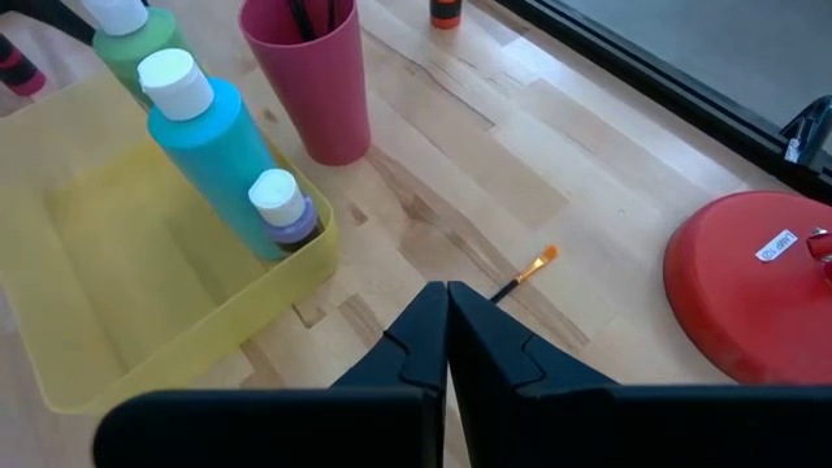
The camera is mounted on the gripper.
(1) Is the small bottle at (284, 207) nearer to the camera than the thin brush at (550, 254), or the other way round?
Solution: That's the small bottle.
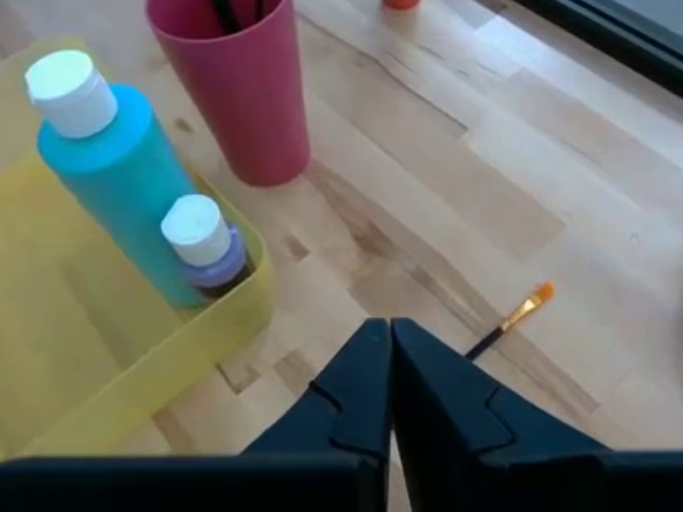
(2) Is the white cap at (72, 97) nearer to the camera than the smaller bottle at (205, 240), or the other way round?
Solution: That's the white cap.
